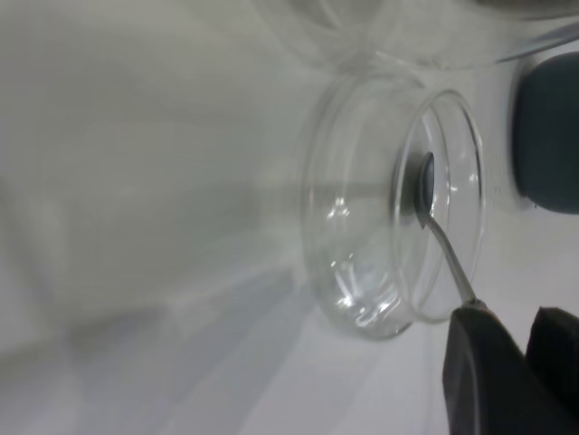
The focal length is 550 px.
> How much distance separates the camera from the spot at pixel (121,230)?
0.11 metres
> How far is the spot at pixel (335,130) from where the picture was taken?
0.17 metres
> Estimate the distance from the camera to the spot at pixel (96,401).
0.11 metres
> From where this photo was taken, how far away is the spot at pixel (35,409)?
0.10 metres
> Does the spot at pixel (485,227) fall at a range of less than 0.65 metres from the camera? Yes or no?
yes
